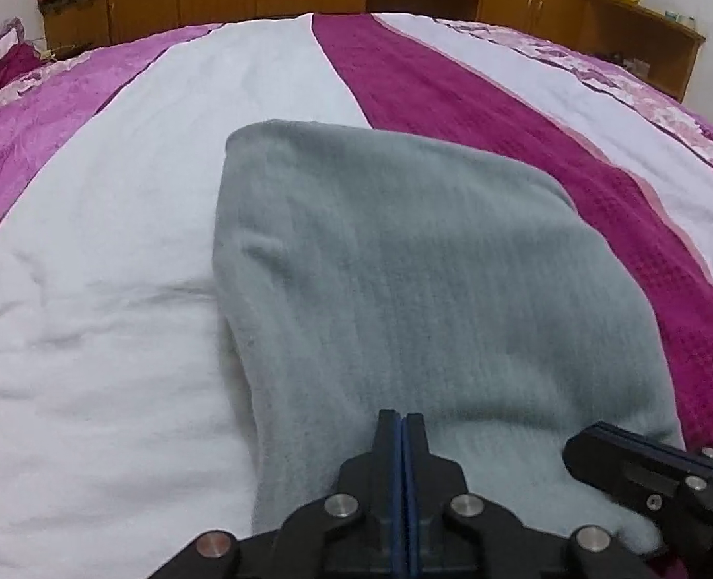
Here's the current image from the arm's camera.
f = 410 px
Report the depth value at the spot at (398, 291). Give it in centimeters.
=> 12.4 centimeters
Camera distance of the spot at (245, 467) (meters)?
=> 0.107 meters
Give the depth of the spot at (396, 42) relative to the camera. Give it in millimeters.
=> 586 millimeters
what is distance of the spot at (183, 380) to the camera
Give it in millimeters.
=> 128 millimeters
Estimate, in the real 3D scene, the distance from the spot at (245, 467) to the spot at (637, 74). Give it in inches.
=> 87.5 inches
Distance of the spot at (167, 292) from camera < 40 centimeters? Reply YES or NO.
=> YES
